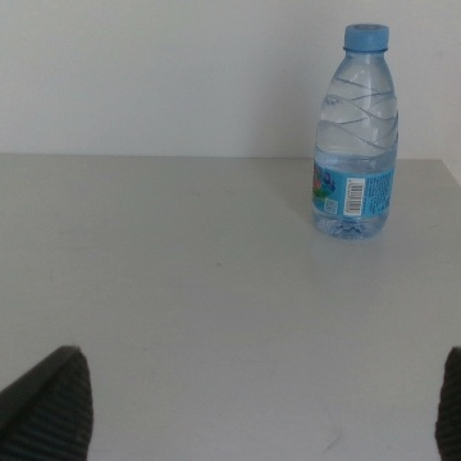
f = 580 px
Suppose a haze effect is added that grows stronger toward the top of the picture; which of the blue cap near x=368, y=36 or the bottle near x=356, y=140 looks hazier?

the blue cap

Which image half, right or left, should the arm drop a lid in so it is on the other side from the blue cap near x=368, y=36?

left

